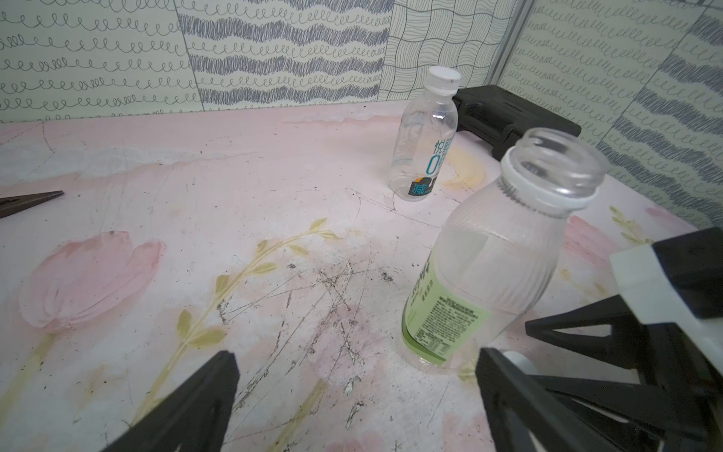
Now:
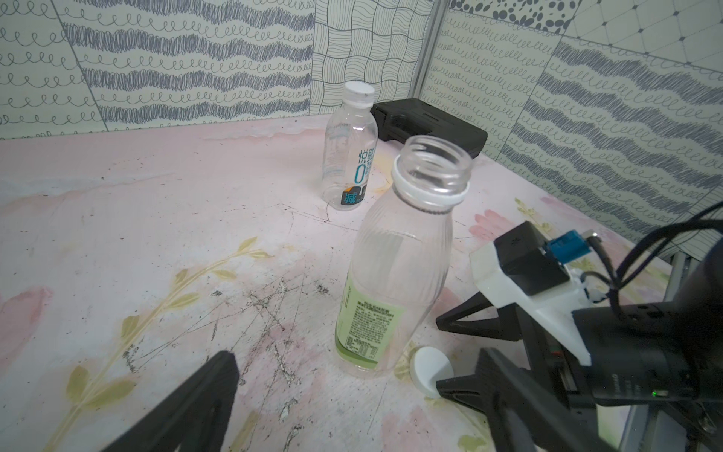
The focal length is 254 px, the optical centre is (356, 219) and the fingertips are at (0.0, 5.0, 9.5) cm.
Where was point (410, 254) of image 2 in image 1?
[510, 256]
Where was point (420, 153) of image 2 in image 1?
[539, 147]
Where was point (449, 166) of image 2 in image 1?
[577, 164]
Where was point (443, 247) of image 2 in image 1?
[552, 253]
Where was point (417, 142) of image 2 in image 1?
[534, 135]
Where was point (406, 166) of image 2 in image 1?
[523, 161]
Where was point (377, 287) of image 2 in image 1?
[465, 286]
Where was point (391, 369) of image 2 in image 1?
[455, 369]
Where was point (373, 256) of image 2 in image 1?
[465, 253]
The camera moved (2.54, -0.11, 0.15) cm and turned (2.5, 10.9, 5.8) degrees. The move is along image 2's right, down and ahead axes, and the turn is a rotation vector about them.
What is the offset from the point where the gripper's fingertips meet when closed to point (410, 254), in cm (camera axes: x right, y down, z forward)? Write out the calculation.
In image 1: (510, 256)
Lens distortion: small
With the camera's turn undone = (510, 256) rotated by (-2.5, -10.9, -5.8) degrees = (454, 251)
Disparity in x = 454 - 410 = 44 px
Pixels from centre = 454 - 356 = 98 px
Depth = (focal length × move right - pixels from centre × move ahead) / disparity = (254 × 2.54 - 98 × 0.15) / 44 = (645.16 - 14.7) / 44 = 630.46 / 44 = 14.3 cm
Right of the camera ≈ 3.0 cm
Down from the camera ≈ 1.8 cm
Offset = (right, down, depth) - fingertips = (3.0, 1.8, 14.3) - (0.0, 5.0, 9.5) = (3.0, -3.2, 4.8) cm
If I closed now, would that point be between the fingertips? no
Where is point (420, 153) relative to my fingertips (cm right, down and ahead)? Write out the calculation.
In image 1: (539, 147)
Lens distortion: small
With the camera's turn undone = (539, 147) rotated by (-2.5, -10.9, -5.8) degrees = (466, 152)
Disparity in x = 466 - 420 = 46 px
Pixels from centre = 466 - 356 = 110 px
Depth = (focal length × move right - pixels from centre × move ahead) / disparity = (254 × 2.54 - 110 × 0.15) / 46 = (645.16 - 16.5) / 46 = 628.66 / 46 = 13.7 cm
Right of the camera ≈ 3.4 cm
Down from the camera ≈ -3.4 cm
Offset = (right, down, depth) - fingertips = (3.4, -3.4, 13.7) - (0.0, 5.0, 9.5) = (3.4, -8.4, 4.2) cm
If I closed now, would that point be between the fingertips? no
